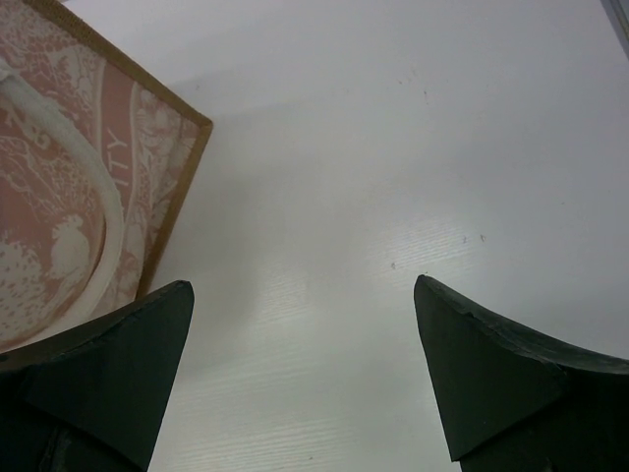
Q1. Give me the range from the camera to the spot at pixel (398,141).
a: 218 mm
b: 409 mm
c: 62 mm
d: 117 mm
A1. b: 409 mm

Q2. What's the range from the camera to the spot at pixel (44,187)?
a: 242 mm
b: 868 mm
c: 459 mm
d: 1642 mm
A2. a: 242 mm

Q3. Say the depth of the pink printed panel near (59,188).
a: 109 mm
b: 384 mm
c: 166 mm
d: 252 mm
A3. d: 252 mm

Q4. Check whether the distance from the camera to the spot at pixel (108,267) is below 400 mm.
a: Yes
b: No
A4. a: Yes

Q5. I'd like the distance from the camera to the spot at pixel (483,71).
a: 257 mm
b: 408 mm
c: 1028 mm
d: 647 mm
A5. b: 408 mm

